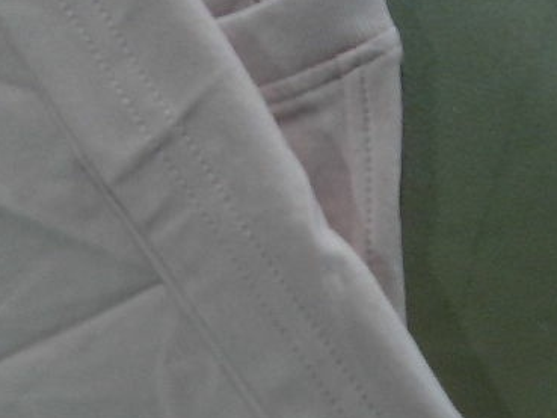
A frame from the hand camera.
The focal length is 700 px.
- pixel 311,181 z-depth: 14.6 centimetres
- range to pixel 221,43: 14.5 centimetres
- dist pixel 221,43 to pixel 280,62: 1.3 centimetres
